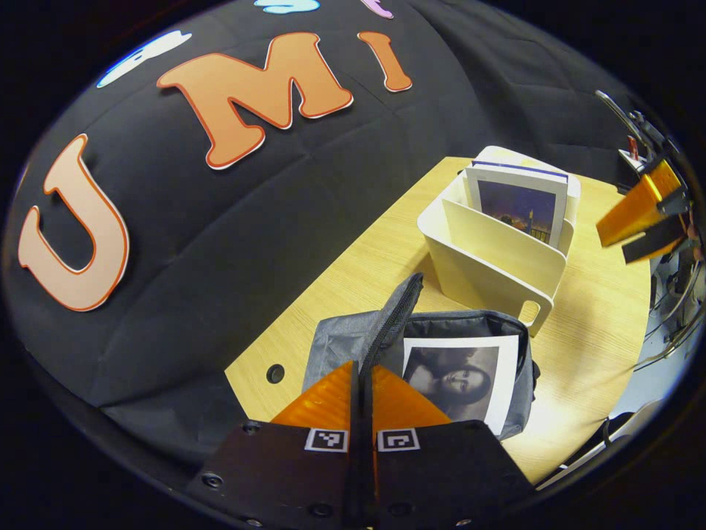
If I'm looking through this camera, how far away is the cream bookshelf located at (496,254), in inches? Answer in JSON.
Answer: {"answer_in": 15.2}
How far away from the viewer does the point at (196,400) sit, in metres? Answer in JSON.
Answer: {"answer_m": 0.461}
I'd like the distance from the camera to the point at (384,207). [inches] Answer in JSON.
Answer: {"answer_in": 28.7}
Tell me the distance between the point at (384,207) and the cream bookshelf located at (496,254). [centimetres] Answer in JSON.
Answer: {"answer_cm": 42.5}
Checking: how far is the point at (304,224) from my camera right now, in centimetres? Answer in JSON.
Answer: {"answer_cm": 53.4}
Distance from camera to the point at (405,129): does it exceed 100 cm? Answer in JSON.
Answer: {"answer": false}
